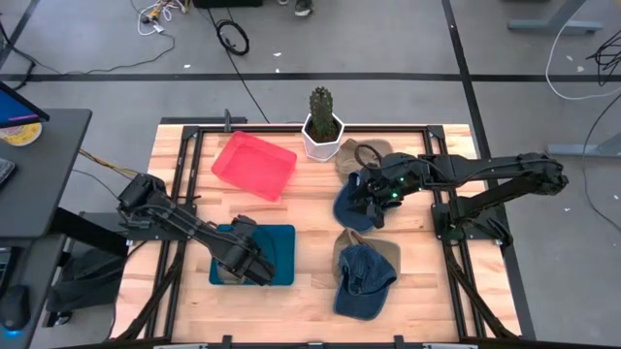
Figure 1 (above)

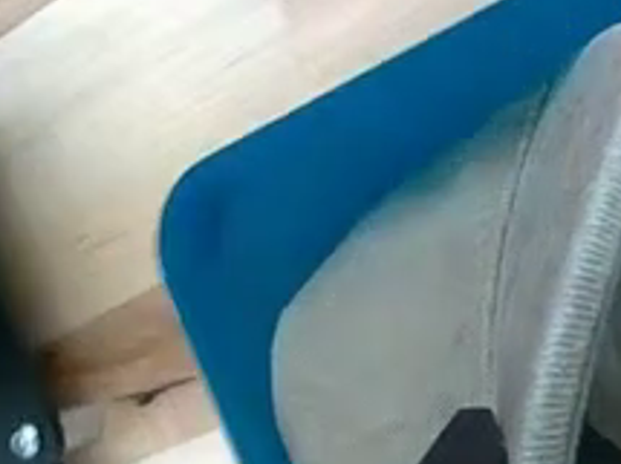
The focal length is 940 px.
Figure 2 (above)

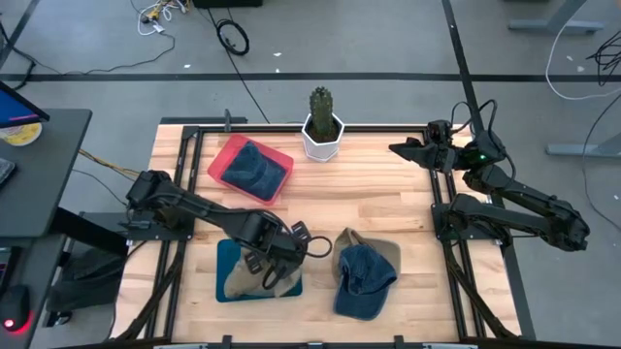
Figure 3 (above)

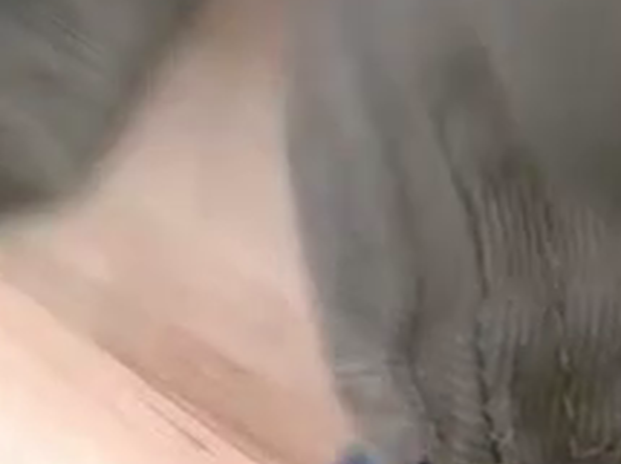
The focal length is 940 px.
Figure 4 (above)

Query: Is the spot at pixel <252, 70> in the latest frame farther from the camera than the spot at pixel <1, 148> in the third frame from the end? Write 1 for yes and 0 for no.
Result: 0
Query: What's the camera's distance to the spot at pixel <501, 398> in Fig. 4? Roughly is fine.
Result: 8 cm
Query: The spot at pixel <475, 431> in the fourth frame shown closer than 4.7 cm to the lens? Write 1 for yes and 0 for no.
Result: 0
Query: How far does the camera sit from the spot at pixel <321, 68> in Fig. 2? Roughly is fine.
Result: 26 cm
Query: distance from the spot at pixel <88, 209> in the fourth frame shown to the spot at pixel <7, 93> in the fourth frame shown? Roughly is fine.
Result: 4 cm
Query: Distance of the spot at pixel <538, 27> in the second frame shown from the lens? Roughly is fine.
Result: 23 cm
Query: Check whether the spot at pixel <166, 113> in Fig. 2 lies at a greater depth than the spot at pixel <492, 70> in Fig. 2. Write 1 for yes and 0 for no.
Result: 1
